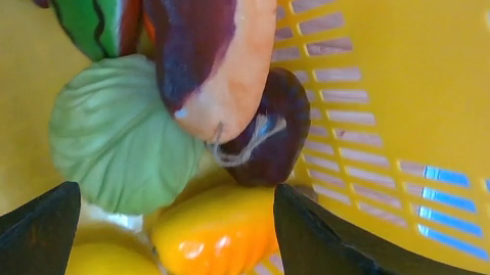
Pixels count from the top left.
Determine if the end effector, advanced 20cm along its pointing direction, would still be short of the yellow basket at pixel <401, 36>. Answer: No
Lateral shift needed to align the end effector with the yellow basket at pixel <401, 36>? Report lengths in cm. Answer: It comes to 10.9cm right.
